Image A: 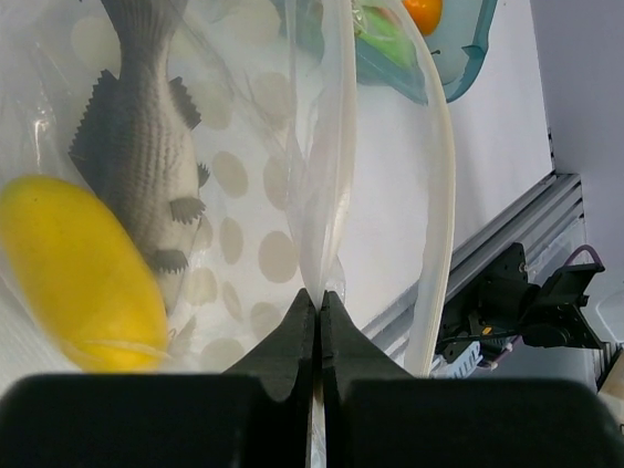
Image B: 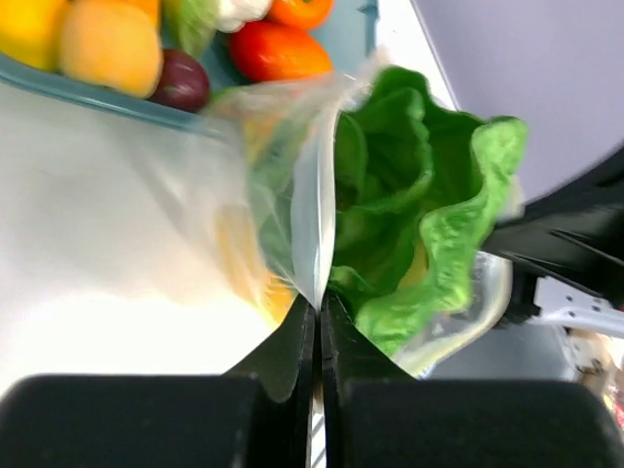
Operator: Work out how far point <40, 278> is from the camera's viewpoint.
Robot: 331 millimetres
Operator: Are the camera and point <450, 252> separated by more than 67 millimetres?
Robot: yes
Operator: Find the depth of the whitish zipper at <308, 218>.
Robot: 139 millimetres
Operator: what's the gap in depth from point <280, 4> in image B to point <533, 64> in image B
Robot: 223 millimetres
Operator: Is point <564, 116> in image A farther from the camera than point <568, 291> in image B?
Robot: yes
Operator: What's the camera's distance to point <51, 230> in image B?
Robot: 337 millimetres
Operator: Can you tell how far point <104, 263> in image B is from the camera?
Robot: 359 millimetres
